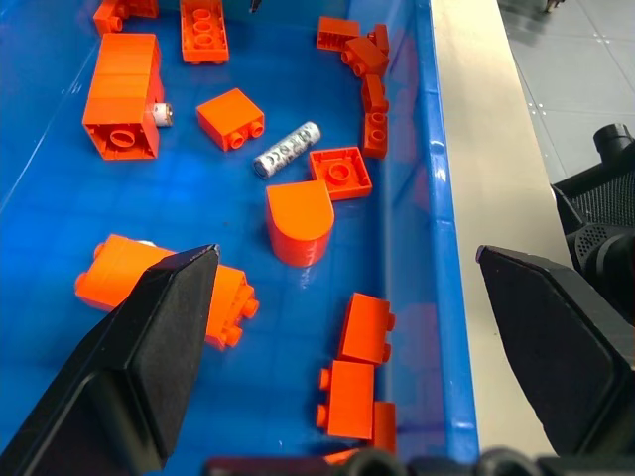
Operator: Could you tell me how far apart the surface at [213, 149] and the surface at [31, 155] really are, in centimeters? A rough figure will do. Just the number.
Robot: 10
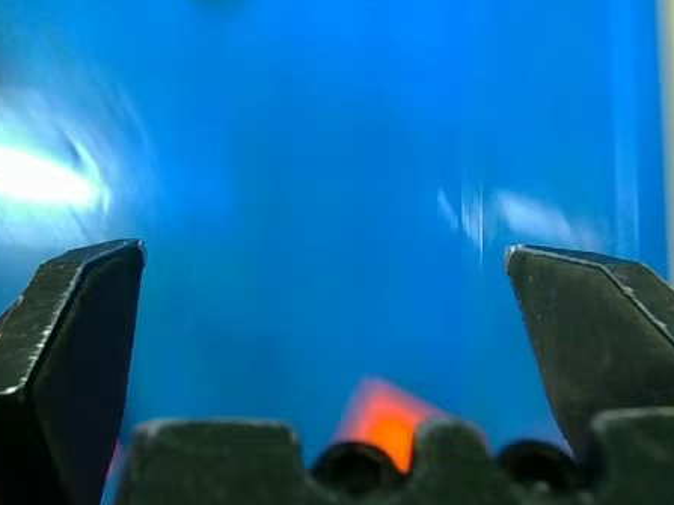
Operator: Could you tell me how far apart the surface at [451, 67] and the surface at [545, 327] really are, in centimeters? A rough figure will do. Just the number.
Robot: 10
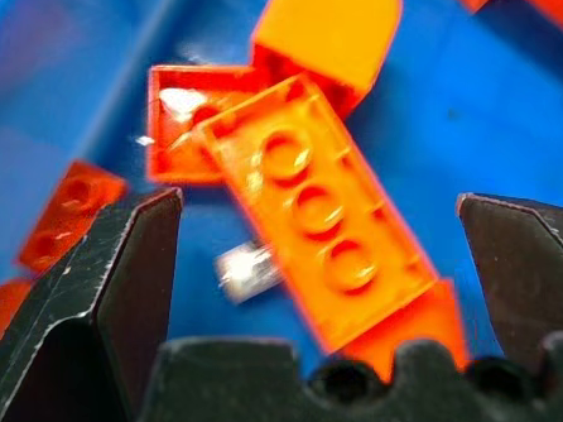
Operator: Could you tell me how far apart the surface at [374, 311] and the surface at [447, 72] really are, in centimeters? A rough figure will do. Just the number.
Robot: 8
